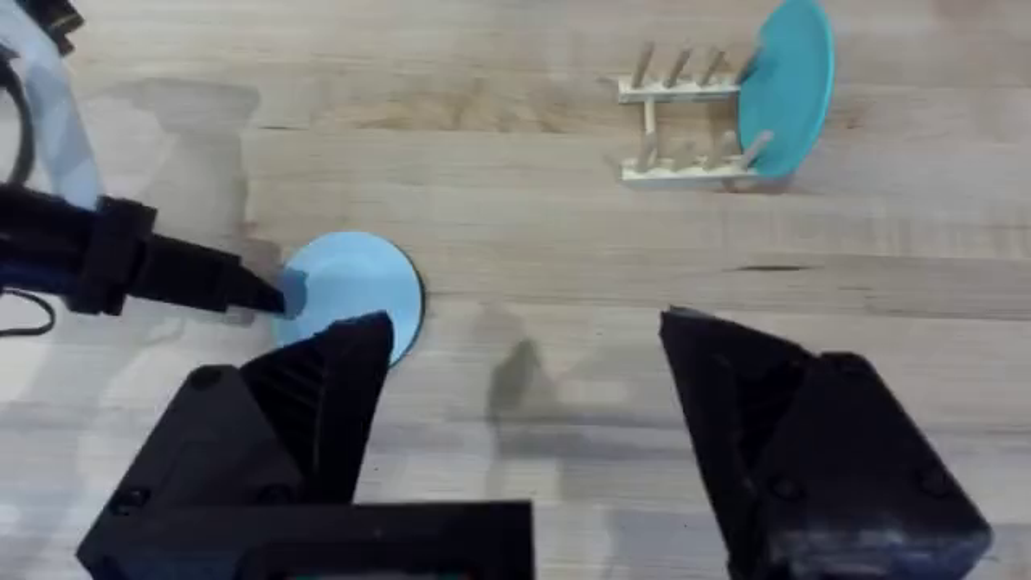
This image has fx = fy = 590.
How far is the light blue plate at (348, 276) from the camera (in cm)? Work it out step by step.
Physical size ≈ 11.3 cm
Opposite edges: (279, 282), (422, 304)
Size in the image = √((422 − 279)² + (304 − 282)²) = 145 px
Distance = focal length × physical size ÷ size in the image = 590 × 11.3 ÷ 145 = 46.0 cm
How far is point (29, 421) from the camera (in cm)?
44.7
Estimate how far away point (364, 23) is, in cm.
48.8
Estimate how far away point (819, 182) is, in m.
0.450
